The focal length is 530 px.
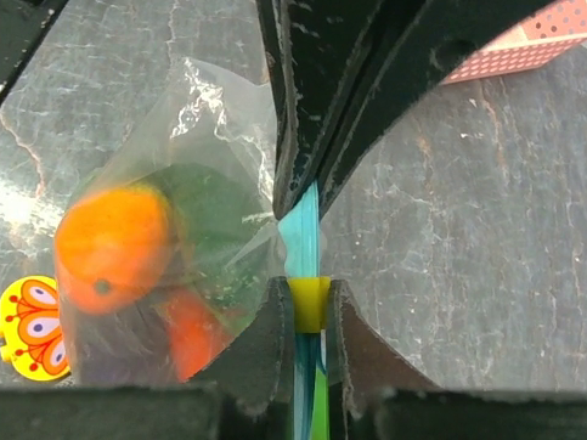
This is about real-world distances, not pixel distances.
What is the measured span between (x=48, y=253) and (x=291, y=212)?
273mm

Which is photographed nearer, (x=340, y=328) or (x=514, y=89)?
(x=340, y=328)

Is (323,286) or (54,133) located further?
(54,133)

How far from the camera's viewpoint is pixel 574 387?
503 mm

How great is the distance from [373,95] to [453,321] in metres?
0.399

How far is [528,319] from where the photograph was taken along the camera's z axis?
0.505m

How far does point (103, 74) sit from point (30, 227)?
132mm

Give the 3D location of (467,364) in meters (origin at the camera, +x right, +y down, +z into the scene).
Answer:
(0.157, 0.130, 0.463)

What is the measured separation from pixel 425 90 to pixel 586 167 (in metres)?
0.590

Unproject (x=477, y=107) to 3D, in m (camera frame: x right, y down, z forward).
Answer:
(0.200, -0.122, 0.563)

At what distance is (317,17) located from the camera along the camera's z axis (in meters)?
0.095

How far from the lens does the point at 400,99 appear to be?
0.114m

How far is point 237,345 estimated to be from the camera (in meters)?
0.095

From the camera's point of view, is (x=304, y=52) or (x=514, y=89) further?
(x=514, y=89)

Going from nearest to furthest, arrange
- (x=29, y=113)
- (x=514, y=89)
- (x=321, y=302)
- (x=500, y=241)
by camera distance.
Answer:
(x=321, y=302)
(x=29, y=113)
(x=500, y=241)
(x=514, y=89)

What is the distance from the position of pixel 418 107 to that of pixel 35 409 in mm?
531

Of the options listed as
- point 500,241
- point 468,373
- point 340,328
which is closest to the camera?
point 340,328

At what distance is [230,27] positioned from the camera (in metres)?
0.472

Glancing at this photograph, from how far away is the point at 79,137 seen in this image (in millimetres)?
393

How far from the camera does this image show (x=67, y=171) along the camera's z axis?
0.383 meters

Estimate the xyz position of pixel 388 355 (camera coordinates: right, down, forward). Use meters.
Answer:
(0.016, 0.023, 0.090)

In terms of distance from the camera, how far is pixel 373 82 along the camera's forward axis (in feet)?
0.363

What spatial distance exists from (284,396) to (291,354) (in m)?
0.020
